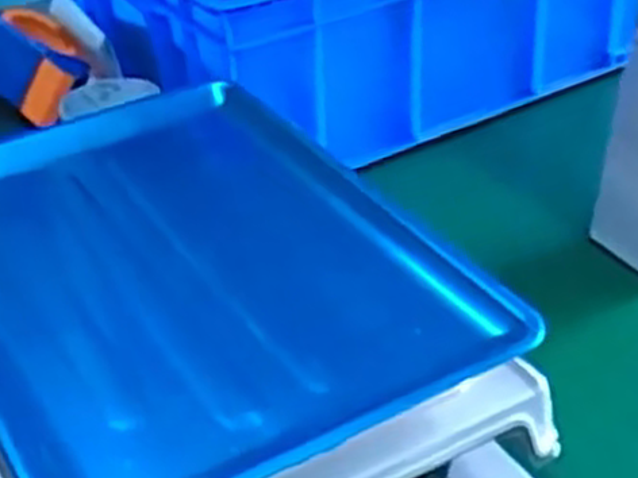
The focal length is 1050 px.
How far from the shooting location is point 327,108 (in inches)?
32.42

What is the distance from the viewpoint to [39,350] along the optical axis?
0.52 meters

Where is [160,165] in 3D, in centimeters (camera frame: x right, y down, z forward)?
(-9.9, -4.6, 65.6)

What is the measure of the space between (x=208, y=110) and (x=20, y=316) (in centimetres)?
21.0

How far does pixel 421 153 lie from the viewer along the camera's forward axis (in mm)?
851

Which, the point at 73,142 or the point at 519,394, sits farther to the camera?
the point at 73,142

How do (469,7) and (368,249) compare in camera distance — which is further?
(469,7)

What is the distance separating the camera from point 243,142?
2.143 feet

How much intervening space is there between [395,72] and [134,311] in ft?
1.19

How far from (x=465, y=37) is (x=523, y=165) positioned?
118 millimetres

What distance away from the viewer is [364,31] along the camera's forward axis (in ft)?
2.58

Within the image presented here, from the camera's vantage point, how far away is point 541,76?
918 millimetres

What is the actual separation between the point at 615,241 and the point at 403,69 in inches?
8.68

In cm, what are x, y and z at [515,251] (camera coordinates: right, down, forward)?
(14.2, 0.9, 75.0)

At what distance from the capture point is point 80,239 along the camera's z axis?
59.9 cm

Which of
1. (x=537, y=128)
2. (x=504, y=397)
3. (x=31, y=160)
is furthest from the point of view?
(x=537, y=128)

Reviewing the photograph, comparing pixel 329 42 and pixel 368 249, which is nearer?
pixel 368 249

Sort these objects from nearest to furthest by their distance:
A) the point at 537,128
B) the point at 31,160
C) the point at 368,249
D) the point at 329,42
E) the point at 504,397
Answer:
the point at 504,397 → the point at 368,249 → the point at 31,160 → the point at 329,42 → the point at 537,128

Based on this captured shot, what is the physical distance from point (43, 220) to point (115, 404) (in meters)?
0.17

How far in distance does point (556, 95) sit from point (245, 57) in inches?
12.30

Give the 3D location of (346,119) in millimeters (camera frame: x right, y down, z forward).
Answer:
(22, -95, 837)

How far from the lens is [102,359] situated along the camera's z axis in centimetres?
51.1

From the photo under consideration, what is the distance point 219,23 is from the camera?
2.407 ft
